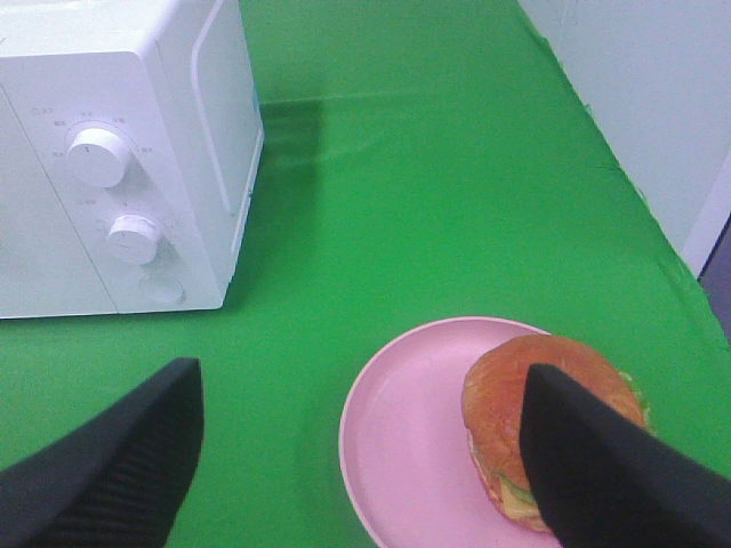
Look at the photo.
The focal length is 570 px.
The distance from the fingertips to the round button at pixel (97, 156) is 32 centimeters.
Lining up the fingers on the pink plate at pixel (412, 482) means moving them 4 centimeters right and 21 centimeters down.
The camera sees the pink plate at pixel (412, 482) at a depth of 39 centimeters.
